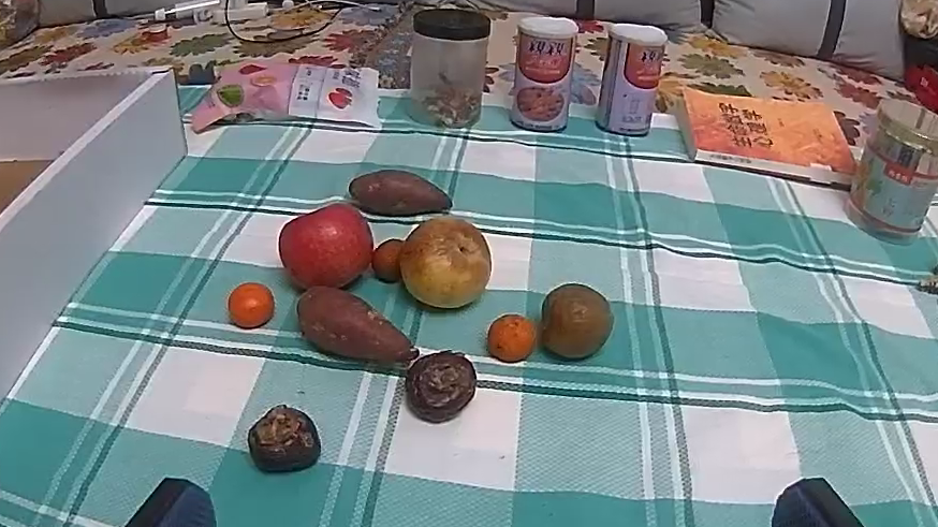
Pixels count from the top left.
- Laying a cloth over one half of the frame, left or right, which half leaves the book covered?
- Right
- After mirroring the image top-to-bottom, which would appear higher, the book or the dark fruit at pixel [440, 380]?
- The dark fruit
- Would the claim 'the book sits to the left of the dark fruit at pixel [440, 380] from the camera's view' be a mistake?
- Yes
- Suppose someone insists the dark fruit at pixel [440, 380] is not farther from the camera than the book. Are they wrong or right?
- Right
